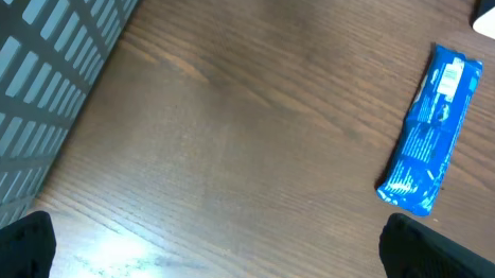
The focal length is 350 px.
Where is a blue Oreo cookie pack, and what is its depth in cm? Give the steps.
Position in the image: (432, 123)
Edges: (401, 207), (461, 54)
Apparent span = sqrt((461 - 401)^2 + (207 - 54)^2) = 164 px
Physical span ≈ 18.3 cm
Distance = focal length * physical span / apparent span = 350 * 18.3 / 164 = 39.1 cm
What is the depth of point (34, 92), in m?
0.208
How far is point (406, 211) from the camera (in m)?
0.379
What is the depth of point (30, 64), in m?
0.188
